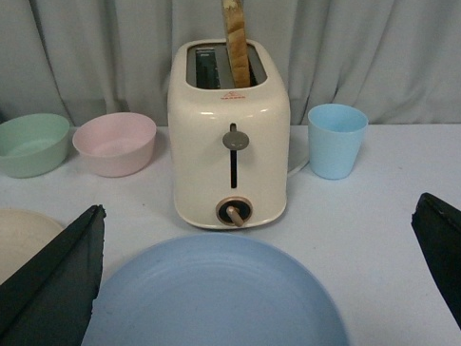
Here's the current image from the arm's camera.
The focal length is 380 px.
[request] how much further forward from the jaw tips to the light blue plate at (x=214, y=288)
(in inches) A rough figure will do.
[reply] ~6 inches
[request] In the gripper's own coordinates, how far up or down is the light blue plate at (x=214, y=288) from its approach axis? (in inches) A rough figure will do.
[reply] down 10 inches
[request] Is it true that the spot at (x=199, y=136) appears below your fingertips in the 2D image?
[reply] no
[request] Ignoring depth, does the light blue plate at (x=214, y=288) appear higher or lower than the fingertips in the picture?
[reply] lower
